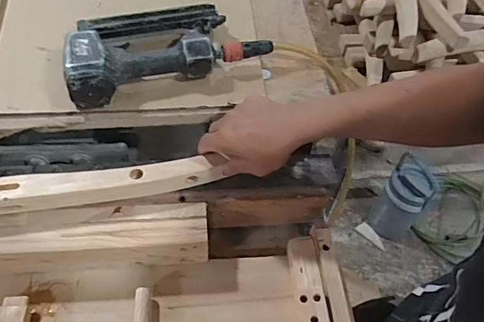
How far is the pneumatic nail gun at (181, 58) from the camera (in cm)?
62.5
